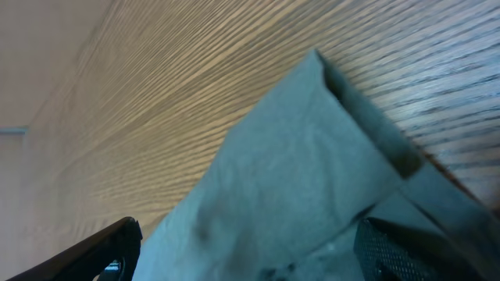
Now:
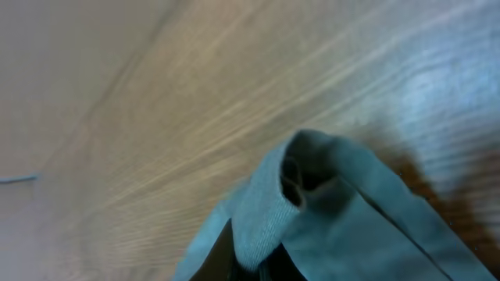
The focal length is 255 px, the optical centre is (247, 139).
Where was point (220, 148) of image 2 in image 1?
[210, 70]
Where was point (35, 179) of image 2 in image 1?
[24, 132]
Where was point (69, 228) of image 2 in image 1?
[49, 180]
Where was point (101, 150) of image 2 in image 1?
[85, 92]
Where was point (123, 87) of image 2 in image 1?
[112, 18]
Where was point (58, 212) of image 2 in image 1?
[41, 165]
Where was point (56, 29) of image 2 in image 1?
out of view
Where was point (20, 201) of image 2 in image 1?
[8, 155]
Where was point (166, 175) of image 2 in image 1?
[148, 110]
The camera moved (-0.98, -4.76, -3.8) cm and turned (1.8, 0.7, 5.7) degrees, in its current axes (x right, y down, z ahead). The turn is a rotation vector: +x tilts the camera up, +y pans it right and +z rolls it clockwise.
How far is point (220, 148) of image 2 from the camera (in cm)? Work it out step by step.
Same point in image 1: (210, 70)
Lens distortion: small
Corrected for the turn = (210, 70) rotated by (-1.8, -0.7, -5.7) degrees = (201, 83)
Disparity in y = 83 − 148 = -65 px
Pixels from centre = 83 − 139 = -56 px
Depth = (focal length × move down − pixels from centre × move ahead) / disparity = (255 × (-4.76) − (-56) × (-3.8)) / (-65) = (-1213.8 − 212.8) / (-65) = -1426.6 / (-65) = 21.9 cm
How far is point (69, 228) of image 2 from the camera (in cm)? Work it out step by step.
Same point in image 1: (49, 180)
Lens distortion: small
Corrected for the turn = (49, 180) rotated by (-1.8, -0.7, -5.7) degrees = (48, 209)
Disparity in x = 48 − 69 = -21 px
Pixels from centre = 48 − 247 = -199 px
Depth = (focal length × move right − pixels from centre × move ahead) / disparity = (255 × (-0.98) − (-199) × (-3.8)) / (-21) = (-249.9 − 756.2) / (-21) = -1006.1 / (-21) = 47.9 cm
